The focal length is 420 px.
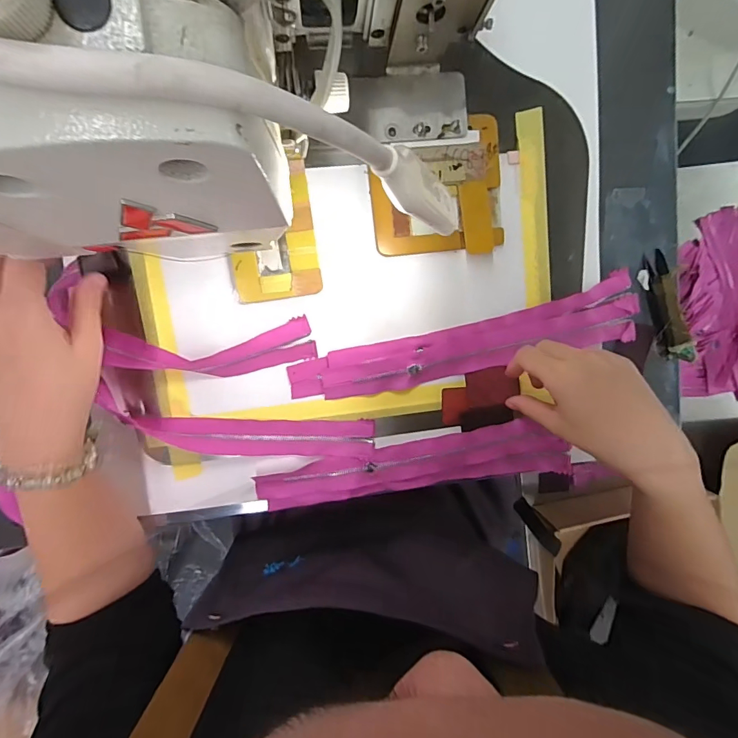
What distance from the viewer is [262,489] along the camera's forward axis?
1.250 feet

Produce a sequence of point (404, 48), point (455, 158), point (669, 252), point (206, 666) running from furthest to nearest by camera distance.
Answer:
point (669, 252), point (455, 158), point (404, 48), point (206, 666)

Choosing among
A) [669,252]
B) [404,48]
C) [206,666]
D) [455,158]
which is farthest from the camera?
[669,252]

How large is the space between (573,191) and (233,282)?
31.2 centimetres

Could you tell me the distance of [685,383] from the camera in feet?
2.288

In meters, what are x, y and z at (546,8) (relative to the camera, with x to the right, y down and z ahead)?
(0.150, -0.305, 0.355)

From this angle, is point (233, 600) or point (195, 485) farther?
point (195, 485)

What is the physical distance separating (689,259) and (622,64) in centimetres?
41.3

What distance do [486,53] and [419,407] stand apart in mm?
309

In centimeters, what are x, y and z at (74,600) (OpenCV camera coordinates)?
(-23.2, 18.3, 33.1)

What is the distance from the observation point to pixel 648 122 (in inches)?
15.19

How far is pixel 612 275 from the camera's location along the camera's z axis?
0.390 m

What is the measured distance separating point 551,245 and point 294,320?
24.3cm

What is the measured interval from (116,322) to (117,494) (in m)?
0.146

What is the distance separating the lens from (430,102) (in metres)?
0.349

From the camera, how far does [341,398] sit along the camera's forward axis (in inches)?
14.95

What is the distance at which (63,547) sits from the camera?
0.325m

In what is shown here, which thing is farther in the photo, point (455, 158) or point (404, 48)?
point (455, 158)

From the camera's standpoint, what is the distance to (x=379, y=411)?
0.382 meters

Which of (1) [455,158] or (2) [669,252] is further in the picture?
(2) [669,252]

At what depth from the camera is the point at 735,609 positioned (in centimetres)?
32.3

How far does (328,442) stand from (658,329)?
0.333 m

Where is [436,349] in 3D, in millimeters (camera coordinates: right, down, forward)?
(60, -18, 377)
